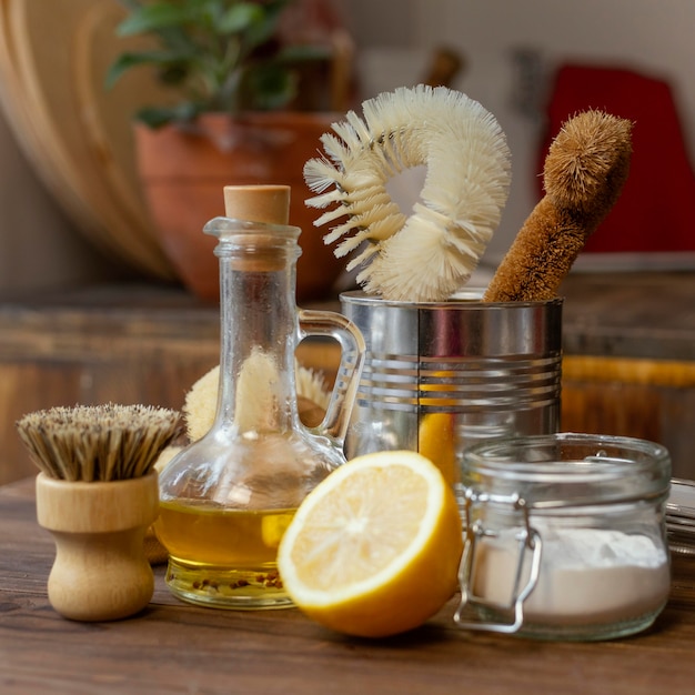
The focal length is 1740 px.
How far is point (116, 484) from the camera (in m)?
0.690
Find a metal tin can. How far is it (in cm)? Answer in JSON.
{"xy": [453, 372], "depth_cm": 74.5}
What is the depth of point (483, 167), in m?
0.744
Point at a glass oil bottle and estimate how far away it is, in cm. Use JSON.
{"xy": [252, 419], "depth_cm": 73.6}
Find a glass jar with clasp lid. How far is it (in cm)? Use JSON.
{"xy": [563, 535], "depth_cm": 67.8}
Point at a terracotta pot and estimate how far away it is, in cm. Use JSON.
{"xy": [218, 165], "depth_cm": 157.8}
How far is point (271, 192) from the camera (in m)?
0.730
